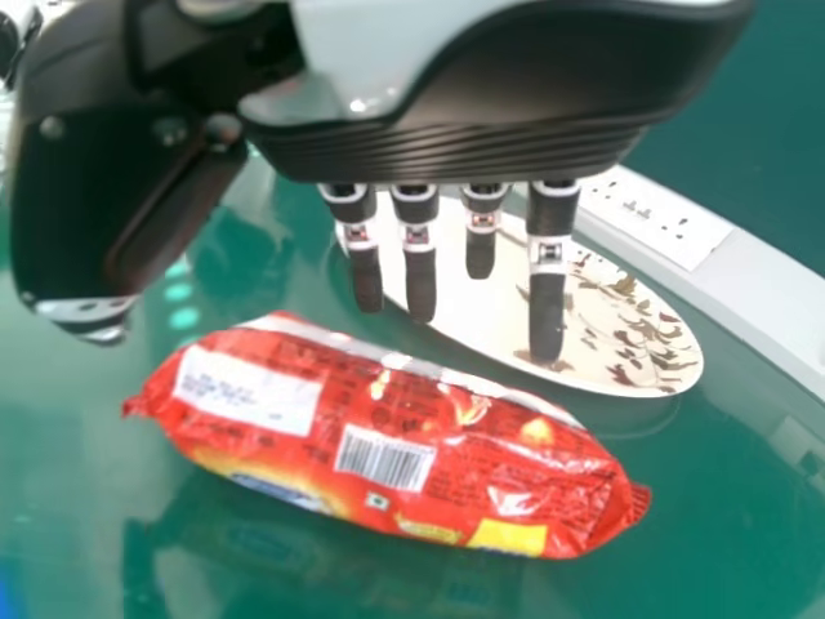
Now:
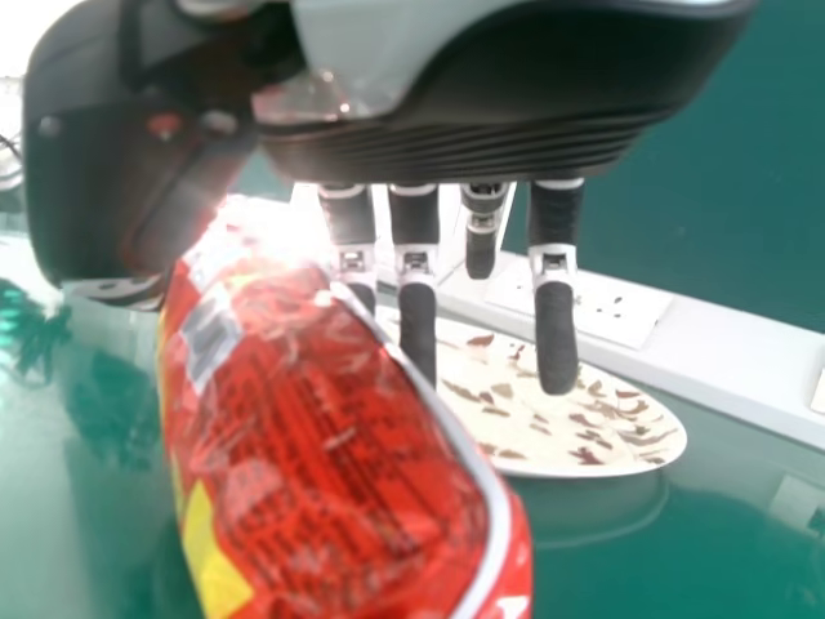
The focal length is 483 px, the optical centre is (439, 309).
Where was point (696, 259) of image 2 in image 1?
[762, 199]
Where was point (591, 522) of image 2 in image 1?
[608, 427]
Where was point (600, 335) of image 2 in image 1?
[660, 252]
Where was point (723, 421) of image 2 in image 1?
[748, 354]
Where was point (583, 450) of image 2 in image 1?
[618, 367]
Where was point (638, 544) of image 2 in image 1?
[637, 450]
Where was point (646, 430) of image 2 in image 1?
[674, 355]
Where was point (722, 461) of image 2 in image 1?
[730, 394]
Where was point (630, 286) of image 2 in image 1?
[697, 211]
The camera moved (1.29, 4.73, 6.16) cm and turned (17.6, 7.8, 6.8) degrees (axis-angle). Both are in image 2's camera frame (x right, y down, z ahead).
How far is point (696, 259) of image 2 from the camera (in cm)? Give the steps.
In image 1: (762, 199)
Lens distortion: too large to triangulate
Depth by eye ≈ 49.5 cm
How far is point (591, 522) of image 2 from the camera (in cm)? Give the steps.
In image 1: (608, 427)
Lens distortion: too large to triangulate
Depth by eye ≈ 16.9 cm
